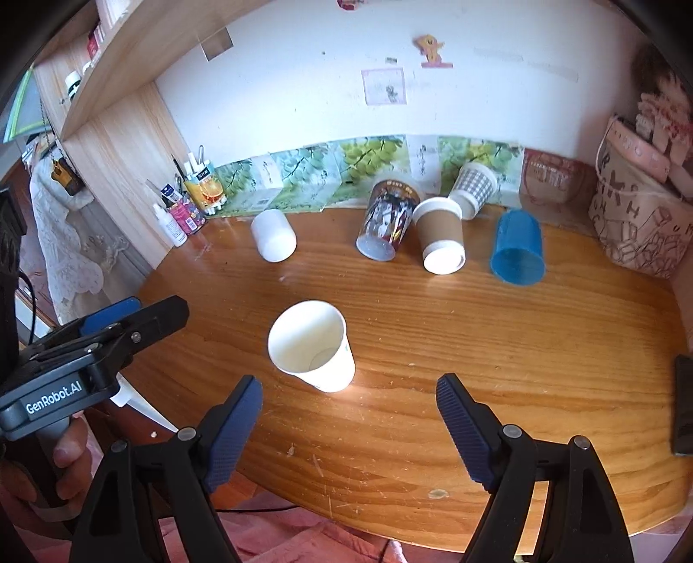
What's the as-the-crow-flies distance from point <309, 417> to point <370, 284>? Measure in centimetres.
18.3 cm
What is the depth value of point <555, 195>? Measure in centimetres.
35.7 cm
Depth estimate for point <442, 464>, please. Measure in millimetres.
207 mm
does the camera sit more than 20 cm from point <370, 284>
Yep
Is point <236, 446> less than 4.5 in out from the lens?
Yep
